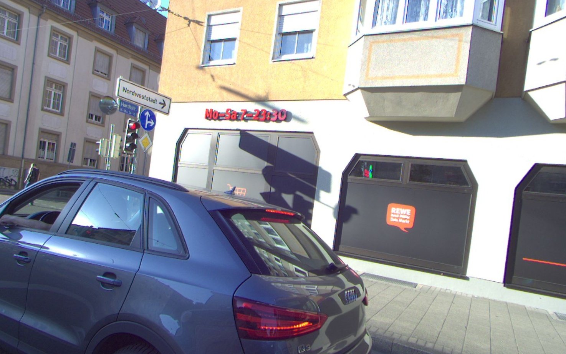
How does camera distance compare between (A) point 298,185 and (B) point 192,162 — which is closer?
(A) point 298,185

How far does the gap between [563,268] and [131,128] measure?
33440 millimetres

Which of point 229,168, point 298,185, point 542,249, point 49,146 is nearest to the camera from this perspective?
point 542,249

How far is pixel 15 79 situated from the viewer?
23.3 metres

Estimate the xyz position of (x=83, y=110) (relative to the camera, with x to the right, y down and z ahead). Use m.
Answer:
(-14.73, -4.71, 27.45)

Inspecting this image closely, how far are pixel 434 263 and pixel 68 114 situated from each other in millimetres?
26607

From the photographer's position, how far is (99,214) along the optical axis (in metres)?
2.64

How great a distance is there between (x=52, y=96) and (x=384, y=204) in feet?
83.4

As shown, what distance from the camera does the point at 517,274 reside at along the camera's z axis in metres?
7.89

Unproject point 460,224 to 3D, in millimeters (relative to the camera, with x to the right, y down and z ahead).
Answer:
(3838, 1010, 8441)

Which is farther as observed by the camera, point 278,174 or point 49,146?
point 49,146

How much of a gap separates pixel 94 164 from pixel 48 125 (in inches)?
180

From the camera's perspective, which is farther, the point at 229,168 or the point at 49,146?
the point at 49,146

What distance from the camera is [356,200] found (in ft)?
31.0

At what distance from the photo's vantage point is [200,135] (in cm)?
1181

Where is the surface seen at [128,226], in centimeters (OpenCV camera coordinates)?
(-121, 37, 286)

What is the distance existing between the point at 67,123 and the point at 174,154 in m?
18.8

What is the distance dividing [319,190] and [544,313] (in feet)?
17.0

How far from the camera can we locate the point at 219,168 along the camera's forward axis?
37.3 ft

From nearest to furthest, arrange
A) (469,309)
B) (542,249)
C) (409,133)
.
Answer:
1. (469,309)
2. (542,249)
3. (409,133)

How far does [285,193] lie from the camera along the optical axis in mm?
10283

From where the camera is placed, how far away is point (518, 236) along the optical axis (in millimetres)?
7983

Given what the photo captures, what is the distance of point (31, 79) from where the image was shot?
24.1m
